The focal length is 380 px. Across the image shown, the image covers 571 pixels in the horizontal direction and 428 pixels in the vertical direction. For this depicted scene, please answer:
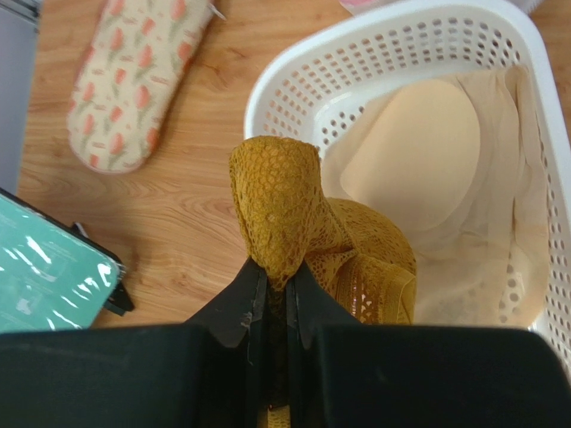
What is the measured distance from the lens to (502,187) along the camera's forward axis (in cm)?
29.9

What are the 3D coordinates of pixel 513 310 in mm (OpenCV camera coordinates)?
(194, 82, 327)

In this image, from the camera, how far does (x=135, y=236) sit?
540 mm

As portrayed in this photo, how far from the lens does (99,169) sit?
52.4cm

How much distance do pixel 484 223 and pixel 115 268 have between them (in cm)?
42.6

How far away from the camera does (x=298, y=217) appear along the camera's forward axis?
0.12 metres

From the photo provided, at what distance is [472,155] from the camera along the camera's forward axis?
0.31 m

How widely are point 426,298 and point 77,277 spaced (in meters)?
0.43

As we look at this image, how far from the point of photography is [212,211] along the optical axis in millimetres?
482

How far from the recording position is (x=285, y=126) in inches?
15.66

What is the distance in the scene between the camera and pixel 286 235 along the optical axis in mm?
115

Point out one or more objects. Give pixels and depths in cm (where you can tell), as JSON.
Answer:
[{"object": "pale peach bra", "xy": [433, 151], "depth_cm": 32.6}, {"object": "white basket", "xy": [298, 71], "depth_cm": 35.9}, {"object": "mustard-yellow lace bra", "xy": [290, 197]}]

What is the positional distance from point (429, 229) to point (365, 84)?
0.534ft

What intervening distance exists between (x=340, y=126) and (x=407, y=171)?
100 millimetres

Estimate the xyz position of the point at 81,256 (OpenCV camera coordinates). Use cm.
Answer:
(-26.0, 5.4, 48.3)

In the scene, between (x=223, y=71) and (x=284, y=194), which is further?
(x=223, y=71)

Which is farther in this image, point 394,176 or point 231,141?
point 231,141

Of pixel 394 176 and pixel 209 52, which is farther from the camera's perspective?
pixel 209 52
